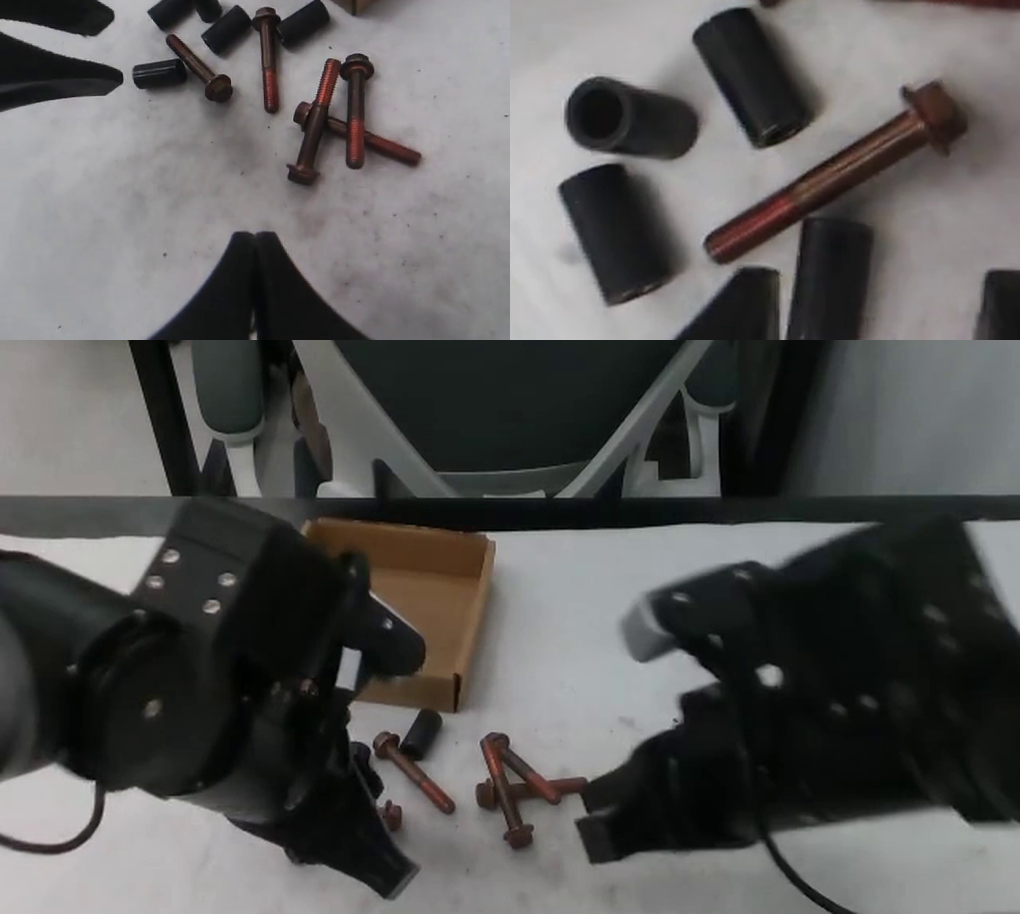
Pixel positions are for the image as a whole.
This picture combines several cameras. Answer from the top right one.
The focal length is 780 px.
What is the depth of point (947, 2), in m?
0.204
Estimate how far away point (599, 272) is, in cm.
19.8
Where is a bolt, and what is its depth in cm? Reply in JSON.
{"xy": [838, 164], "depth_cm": 19.6}
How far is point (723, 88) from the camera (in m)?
0.201
